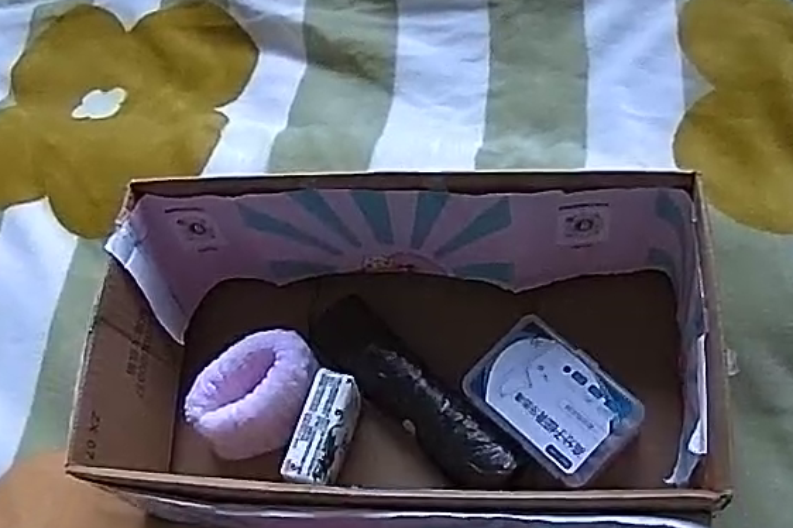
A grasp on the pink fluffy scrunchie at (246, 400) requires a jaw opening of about 6.7cm.
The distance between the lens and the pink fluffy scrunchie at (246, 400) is 41.3cm.
